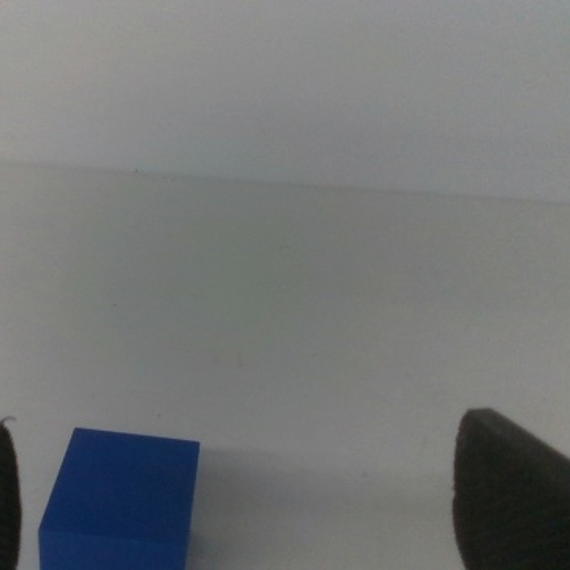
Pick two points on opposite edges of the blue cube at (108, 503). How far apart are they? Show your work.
True size ~ 5.0 cm
Edge pixels: (50, 497), (190, 513)
Size in the image = sqrt((190 - 50)**2 + (513 - 497)**2) = 141 px
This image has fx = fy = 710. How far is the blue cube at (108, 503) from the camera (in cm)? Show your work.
Distance from the camera = focal length * true size / size in the image = 710 * 5.0 / 141 = 25.2 cm
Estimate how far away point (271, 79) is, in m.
0.580
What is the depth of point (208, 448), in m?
0.352
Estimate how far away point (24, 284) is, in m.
0.461
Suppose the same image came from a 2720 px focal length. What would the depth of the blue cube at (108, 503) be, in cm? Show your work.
Distance from the camera = focal length * true size / size in the image = 2720 * 5.0 / 141 = 96.5 cm
